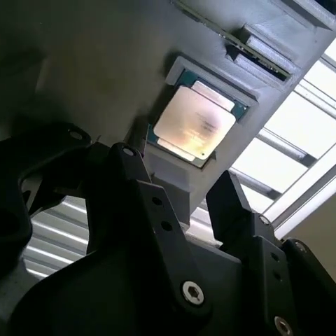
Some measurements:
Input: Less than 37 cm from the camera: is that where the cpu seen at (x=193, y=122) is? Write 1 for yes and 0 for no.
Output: 1
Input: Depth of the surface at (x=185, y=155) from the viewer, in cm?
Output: Its depth is about 18.9 cm.
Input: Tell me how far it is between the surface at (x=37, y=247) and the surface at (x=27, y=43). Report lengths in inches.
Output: ~7.9 in
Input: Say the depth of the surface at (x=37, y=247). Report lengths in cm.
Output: The surface at (x=37, y=247) sits about 28.2 cm away.
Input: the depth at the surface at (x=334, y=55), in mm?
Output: Roughly 167 mm from the viewpoint.
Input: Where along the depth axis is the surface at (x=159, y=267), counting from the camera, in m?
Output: Its depth is about 0.064 m.
